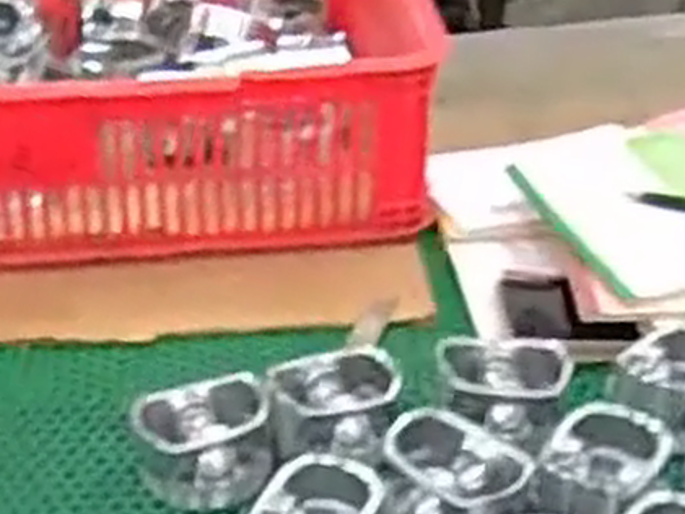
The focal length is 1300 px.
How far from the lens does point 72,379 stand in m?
0.829

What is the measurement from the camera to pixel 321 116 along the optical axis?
3.051 ft

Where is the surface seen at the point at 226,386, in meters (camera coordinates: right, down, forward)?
(-0.067, 0.075, 0.749)

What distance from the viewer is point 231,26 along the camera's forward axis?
1.147 m

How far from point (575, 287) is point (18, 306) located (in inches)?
15.00

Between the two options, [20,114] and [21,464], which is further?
[20,114]

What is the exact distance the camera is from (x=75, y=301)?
2.992 feet

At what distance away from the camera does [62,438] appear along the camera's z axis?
2.543ft

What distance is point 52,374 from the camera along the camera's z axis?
83.8cm

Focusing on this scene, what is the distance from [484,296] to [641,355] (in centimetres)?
15.5

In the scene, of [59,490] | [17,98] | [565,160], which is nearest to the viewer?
[59,490]

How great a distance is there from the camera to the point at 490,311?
906 mm

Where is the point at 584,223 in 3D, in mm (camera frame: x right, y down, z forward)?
(169, -24, 940)

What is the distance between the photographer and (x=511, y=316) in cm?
89.1

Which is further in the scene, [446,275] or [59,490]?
[446,275]

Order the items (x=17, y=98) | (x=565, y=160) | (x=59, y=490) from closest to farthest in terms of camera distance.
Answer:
(x=59, y=490), (x=17, y=98), (x=565, y=160)

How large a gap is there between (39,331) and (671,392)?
41.3 cm

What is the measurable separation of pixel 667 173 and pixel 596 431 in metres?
0.286

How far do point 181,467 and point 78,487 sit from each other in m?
0.069

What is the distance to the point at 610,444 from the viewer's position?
0.728m

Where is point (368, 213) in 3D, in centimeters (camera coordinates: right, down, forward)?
(1.8, -3.1, 95.8)

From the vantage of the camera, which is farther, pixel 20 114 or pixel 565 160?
pixel 565 160

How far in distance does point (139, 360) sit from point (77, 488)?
129mm
